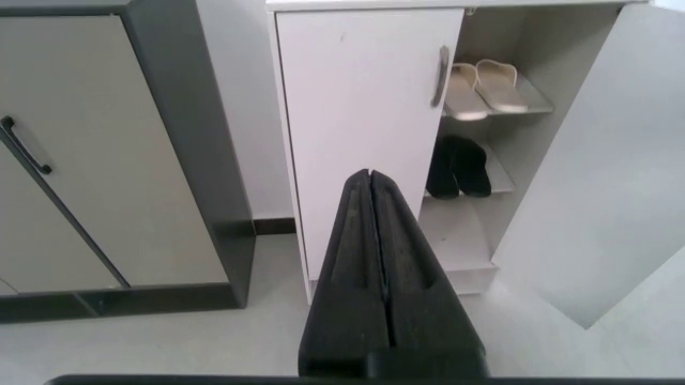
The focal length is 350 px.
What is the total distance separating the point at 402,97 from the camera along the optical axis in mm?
583

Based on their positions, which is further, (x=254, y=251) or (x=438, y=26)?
(x=254, y=251)

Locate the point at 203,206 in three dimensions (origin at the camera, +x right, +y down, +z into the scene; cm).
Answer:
(-29.3, 2.1, 74.0)

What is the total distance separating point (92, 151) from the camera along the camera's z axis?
611mm

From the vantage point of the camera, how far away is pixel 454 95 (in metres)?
0.693

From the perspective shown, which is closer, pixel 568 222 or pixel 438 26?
pixel 438 26

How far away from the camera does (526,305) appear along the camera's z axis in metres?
1.055

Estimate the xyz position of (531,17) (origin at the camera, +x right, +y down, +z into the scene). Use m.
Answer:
(0.414, -0.392, 0.755)

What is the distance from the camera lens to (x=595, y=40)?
59.3 cm

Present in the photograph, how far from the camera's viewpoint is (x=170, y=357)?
946 millimetres

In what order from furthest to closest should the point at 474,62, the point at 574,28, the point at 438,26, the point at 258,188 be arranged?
the point at 258,188
the point at 474,62
the point at 574,28
the point at 438,26

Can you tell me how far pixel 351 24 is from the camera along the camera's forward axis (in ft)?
1.625

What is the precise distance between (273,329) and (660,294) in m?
1.215

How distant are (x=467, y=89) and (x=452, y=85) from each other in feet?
0.110

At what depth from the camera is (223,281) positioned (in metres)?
0.919

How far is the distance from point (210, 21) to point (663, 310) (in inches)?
59.00

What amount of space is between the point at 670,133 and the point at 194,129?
2.725ft

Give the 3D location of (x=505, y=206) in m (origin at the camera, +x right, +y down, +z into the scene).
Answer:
(0.422, 0.025, 0.895)

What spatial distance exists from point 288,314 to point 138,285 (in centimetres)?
41.0

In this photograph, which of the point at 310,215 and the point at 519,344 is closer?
the point at 310,215

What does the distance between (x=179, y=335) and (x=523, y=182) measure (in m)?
0.999

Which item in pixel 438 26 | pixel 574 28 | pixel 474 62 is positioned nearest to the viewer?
pixel 438 26

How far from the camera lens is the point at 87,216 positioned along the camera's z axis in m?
0.717
